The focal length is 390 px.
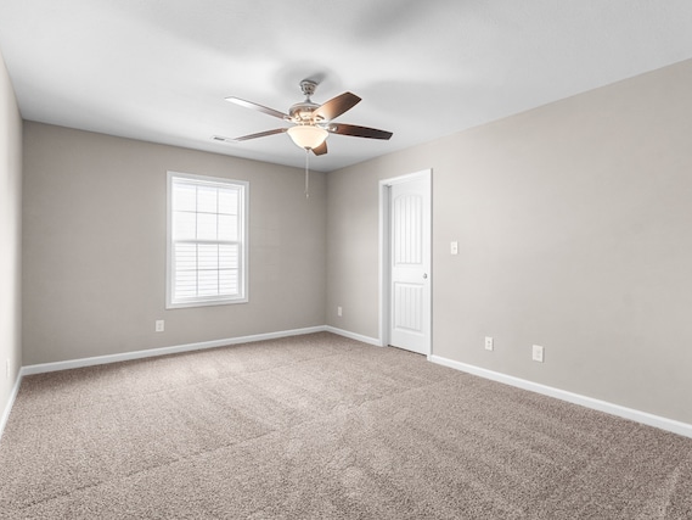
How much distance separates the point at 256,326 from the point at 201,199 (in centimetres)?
178

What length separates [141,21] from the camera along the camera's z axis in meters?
2.11

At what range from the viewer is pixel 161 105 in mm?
3279

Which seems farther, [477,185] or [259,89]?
[477,185]

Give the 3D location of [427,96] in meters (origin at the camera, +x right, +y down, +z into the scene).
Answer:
(0.65, -1.29, 3.09)

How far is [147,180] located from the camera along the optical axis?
4.31 metres

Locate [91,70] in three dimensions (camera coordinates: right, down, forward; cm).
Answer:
(-175, -131, 266)

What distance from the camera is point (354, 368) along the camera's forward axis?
156 inches

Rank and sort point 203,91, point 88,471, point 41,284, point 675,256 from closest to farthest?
point 88,471
point 675,256
point 203,91
point 41,284

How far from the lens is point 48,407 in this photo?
2.91 metres

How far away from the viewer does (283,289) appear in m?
5.40

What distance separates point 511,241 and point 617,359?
1209mm

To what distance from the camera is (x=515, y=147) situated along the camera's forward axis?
11.4 ft

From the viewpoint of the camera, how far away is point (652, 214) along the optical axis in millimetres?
2653

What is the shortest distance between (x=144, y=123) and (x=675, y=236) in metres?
4.42

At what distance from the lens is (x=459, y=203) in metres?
3.95

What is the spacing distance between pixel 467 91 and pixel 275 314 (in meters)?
3.63

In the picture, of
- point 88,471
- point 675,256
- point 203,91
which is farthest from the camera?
point 203,91

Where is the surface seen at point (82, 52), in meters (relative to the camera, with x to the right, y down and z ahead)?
(-1.66, -1.30, 2.43)

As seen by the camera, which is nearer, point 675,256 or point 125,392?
point 675,256

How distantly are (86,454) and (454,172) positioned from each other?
3.74 metres

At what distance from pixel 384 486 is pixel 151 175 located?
3960 mm
